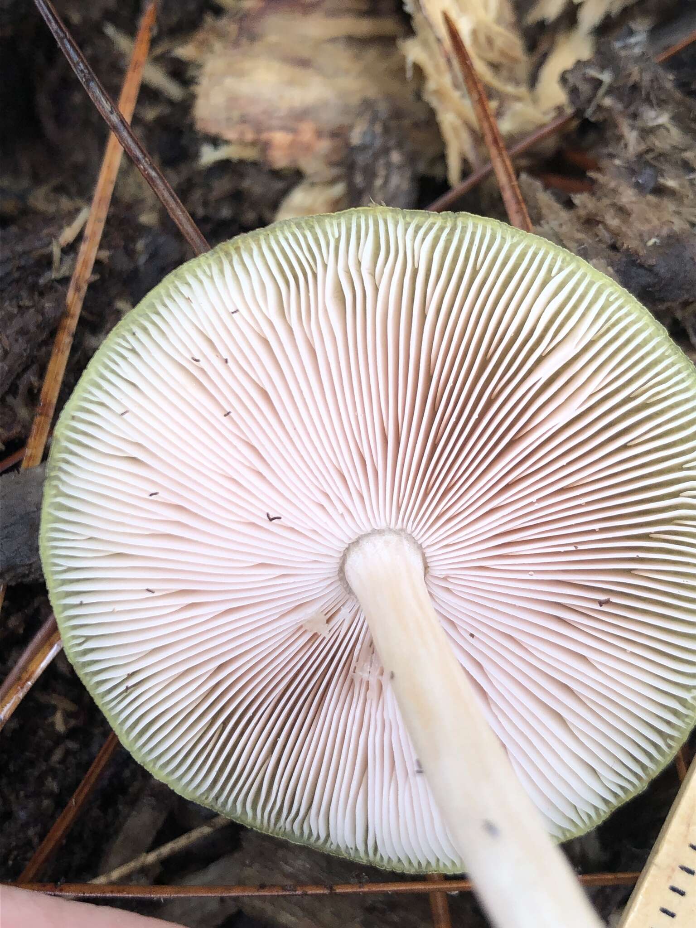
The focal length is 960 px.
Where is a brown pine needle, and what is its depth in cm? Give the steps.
Position in the image: (281, 889)
Edges: (26, 889), (639, 875)
Span in the image = sqrt((639 - 26)^2 + (889 - 875)^2) = 613 px
True span: about 5.3 cm
Distance = focal length * true span / span in the image = 960 * 5.3 / 613 = 8.3 cm
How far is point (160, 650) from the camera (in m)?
0.075
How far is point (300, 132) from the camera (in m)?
0.091
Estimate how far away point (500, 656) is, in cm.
7.8
